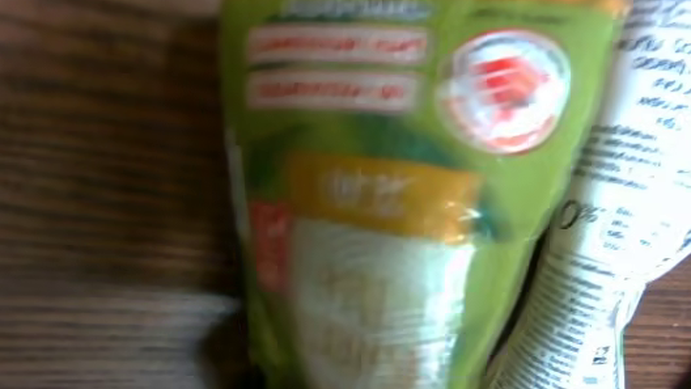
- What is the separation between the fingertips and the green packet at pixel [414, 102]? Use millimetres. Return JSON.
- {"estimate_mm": 64}
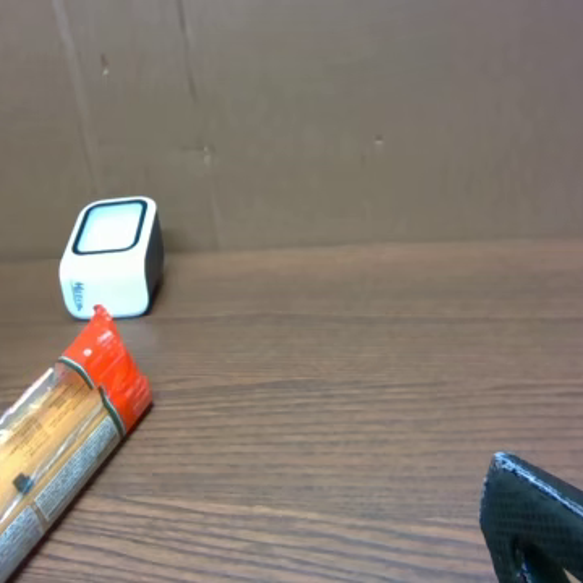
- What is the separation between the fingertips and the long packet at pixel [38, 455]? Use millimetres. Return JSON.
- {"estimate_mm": 236}
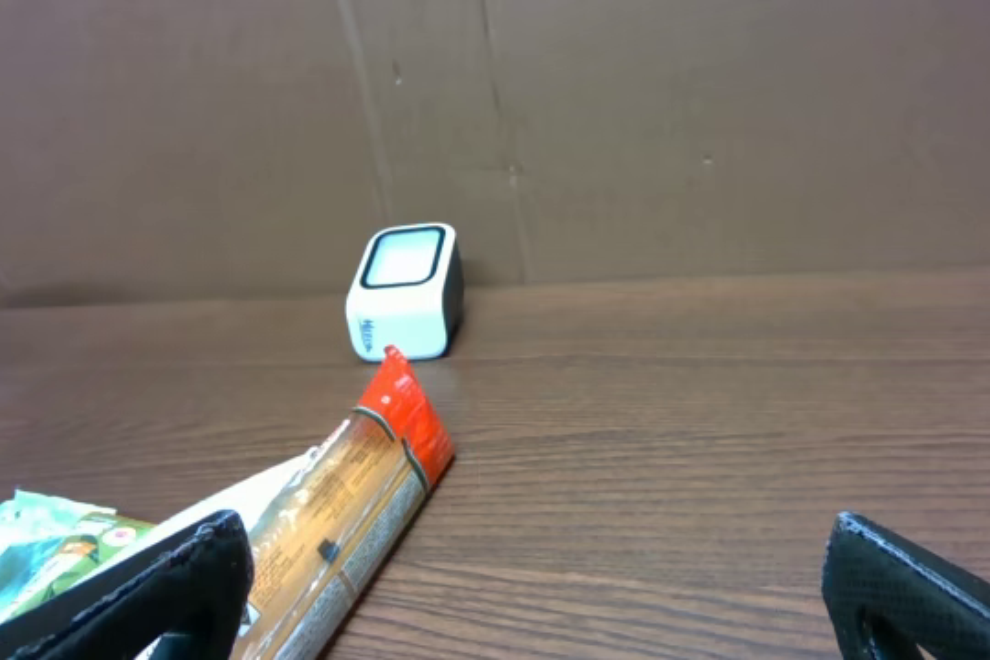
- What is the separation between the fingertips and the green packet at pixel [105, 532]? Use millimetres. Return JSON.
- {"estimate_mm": 331}
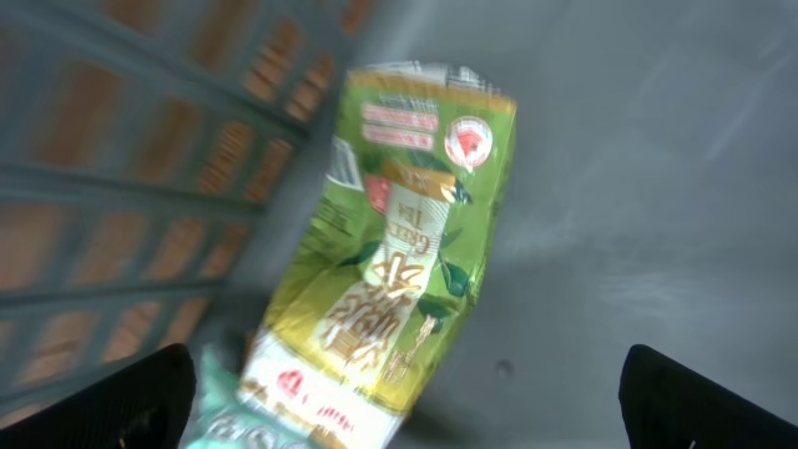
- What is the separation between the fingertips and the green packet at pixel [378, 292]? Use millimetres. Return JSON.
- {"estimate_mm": 45}
